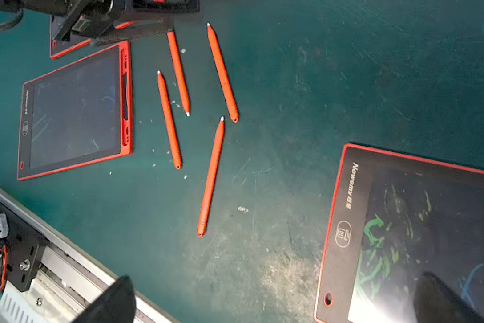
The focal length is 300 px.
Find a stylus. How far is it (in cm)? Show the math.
Pixel: (212, 36)
Endpoints: (208, 23), (236, 122)
Size in the image = √((236 − 208)² + (122 − 23)²) = 103 px
Physical size ≈ 11.8 cm
Distance from the camera = focal length × physical size ÷ size in the image = 300 × 11.8 ÷ 103 = 34.4 cm
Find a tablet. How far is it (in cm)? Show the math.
Pixel: (76, 128)
Endpoints: (62, 67), (86, 165)
Size in the image = √((86 − 62)² + (165 − 67)²) = 101 px
Physical size ≈ 15.0 cm
Distance from the camera = focal length × physical size ÷ size in the image = 300 × 15.0 ÷ 101 = 44.6 cm
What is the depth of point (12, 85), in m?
0.497
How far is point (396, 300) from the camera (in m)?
0.239
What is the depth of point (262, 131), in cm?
30.7
